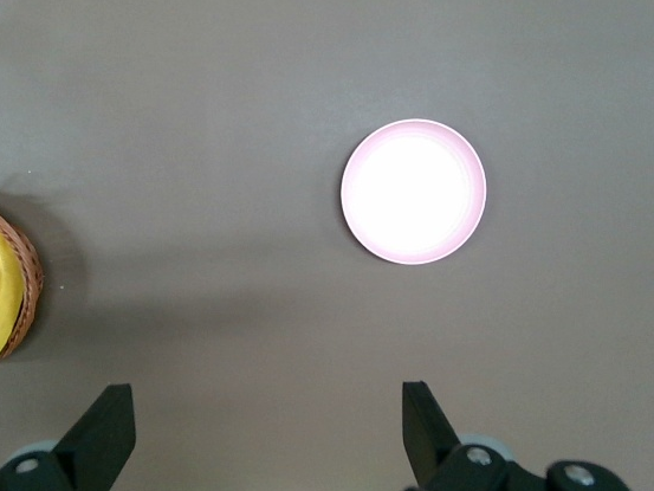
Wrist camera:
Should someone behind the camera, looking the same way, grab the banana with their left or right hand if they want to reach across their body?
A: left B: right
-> B
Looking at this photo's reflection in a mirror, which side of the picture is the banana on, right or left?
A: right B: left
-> A
